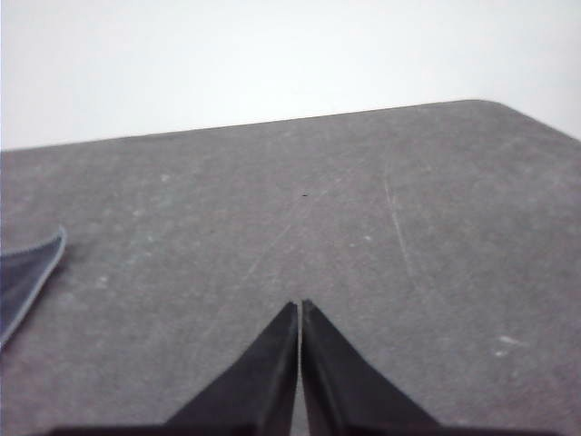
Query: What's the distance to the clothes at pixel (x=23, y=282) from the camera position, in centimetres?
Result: 35.7
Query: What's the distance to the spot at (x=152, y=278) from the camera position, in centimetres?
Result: 35.2
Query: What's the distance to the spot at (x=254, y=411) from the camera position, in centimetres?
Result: 7.0
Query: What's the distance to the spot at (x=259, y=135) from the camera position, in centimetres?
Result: 65.0
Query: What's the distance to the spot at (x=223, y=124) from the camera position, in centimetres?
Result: 69.7
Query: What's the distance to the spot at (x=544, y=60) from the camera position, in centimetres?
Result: 69.0
